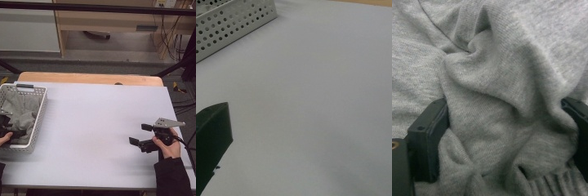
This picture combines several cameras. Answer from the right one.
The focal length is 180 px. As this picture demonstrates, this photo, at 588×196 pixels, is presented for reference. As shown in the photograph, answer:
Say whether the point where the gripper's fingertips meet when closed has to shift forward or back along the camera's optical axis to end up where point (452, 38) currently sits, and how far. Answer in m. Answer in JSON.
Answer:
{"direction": "forward", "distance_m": 0.024}

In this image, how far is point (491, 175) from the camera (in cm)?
8.7

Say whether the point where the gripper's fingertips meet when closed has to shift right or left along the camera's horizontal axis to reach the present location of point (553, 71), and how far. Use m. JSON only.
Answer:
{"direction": "right", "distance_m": 0.019}

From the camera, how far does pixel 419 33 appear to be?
144 mm

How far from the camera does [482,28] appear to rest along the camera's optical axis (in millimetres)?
97

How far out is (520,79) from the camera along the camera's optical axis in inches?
3.31

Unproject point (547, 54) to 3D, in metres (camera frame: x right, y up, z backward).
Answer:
(0.027, 0.020, -0.082)

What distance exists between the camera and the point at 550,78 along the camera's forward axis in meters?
0.081

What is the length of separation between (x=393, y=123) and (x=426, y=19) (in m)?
0.083

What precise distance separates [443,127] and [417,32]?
0.094 metres

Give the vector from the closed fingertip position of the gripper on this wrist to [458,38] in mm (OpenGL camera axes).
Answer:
(-33, 49, -15)

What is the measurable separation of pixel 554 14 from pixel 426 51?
0.092m

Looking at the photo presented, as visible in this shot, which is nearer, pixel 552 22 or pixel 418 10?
pixel 552 22

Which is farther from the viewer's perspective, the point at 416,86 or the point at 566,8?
the point at 416,86

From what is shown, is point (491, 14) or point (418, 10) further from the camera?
point (418, 10)

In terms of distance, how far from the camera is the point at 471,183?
8.3cm

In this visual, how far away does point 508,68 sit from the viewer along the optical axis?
8.3cm

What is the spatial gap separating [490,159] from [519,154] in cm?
1.4

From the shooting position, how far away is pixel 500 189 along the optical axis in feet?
0.290

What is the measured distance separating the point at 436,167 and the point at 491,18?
7.4cm

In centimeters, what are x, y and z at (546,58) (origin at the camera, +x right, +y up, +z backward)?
(2.6, 1.8, -8.0)

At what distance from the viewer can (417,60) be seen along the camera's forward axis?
12.8cm

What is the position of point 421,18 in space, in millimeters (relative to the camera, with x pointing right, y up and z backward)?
(-53, 62, -137)

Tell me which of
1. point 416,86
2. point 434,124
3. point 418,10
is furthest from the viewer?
point 418,10

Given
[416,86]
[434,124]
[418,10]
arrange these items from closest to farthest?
1. [434,124]
2. [416,86]
3. [418,10]

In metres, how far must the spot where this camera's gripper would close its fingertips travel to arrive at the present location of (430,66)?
0.062
